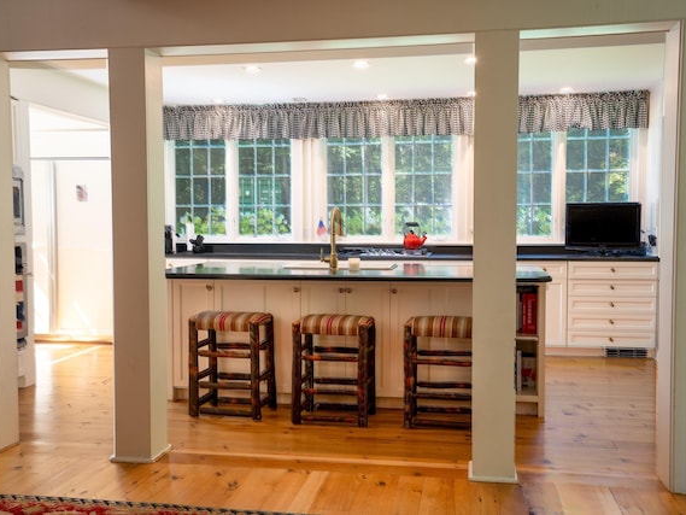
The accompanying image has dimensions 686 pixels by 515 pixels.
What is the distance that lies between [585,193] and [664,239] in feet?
12.1

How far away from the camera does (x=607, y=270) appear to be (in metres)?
5.96

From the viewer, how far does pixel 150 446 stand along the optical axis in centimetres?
330

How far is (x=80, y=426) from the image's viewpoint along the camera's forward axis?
392cm

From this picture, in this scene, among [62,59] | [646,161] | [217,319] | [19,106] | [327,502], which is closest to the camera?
[327,502]

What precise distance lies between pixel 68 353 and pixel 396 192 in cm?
353

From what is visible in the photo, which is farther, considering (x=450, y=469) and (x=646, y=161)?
(x=646, y=161)

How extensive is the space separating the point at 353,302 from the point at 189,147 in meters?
3.74

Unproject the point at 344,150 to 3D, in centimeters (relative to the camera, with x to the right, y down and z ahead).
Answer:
(1, -112, 693)

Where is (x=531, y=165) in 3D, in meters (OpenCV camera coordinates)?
(1.87, -0.91, 6.59)

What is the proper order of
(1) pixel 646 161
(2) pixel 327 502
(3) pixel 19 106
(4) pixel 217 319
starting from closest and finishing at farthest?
1. (2) pixel 327 502
2. (4) pixel 217 319
3. (3) pixel 19 106
4. (1) pixel 646 161

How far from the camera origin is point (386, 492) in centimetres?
290

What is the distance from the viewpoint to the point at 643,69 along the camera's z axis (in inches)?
214

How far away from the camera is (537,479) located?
10.1 ft

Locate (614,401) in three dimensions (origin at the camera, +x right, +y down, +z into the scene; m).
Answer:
(1.83, 0.97, 4.45)

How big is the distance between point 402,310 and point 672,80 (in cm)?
200

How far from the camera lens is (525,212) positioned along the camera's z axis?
6642 mm

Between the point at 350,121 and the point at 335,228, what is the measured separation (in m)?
2.59

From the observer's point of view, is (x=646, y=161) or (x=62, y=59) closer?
(x=62, y=59)

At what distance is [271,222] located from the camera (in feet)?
23.3

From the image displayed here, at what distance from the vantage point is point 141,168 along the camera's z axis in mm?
3221

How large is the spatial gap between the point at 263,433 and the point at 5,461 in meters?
1.32
